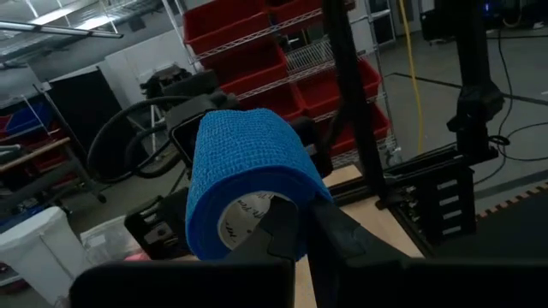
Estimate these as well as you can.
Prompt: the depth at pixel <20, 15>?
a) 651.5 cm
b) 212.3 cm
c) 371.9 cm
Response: c)

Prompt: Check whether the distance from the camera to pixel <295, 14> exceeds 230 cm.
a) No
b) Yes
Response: a)

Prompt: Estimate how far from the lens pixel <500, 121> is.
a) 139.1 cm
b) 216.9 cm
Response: b)

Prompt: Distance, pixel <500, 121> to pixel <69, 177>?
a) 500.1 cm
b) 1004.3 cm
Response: a)

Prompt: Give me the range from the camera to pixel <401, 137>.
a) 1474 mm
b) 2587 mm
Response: b)

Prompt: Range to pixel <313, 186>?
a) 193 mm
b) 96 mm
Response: b)

